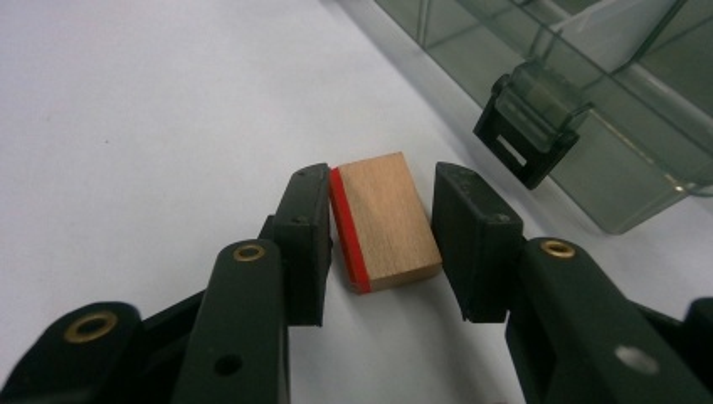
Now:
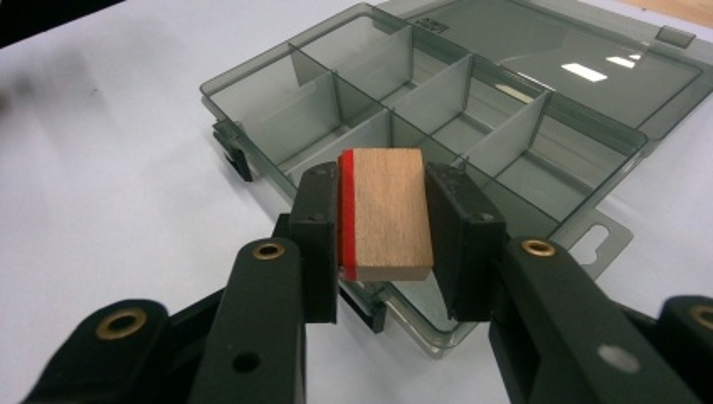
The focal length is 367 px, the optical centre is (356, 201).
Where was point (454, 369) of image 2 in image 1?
[631, 253]
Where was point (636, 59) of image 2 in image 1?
out of view
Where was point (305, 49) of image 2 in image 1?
out of view
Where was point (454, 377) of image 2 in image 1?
[631, 263]
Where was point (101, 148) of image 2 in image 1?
out of view
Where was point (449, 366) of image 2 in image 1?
[624, 248]
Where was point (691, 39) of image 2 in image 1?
out of view
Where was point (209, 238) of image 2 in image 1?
[284, 52]
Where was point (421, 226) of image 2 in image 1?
moved
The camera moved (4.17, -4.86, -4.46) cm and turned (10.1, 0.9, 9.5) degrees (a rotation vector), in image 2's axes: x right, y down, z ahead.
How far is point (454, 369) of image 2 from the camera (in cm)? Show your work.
Match in image 1: (631, 253)
Lens distortion: small
Without the rotation = (631, 253) rotated by (-10.1, -0.9, -9.5) degrees = (640, 273)
Disparity in x = 640 - 454 = 186 px
Pixels from centre = 640 - 356 = 284 px
Depth = (focal length * move right - pixels from centre * move ahead) / disparity = (367 * 4.17 - 284 * (-4.46)) / 186 = (1530.39 - (-1266.64)) / 186 = 2797.03 / 186 = 15.0 cm
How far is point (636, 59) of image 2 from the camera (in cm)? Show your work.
Match in image 1: out of view, so can't triangulate
Depth ≈ 24.9 cm
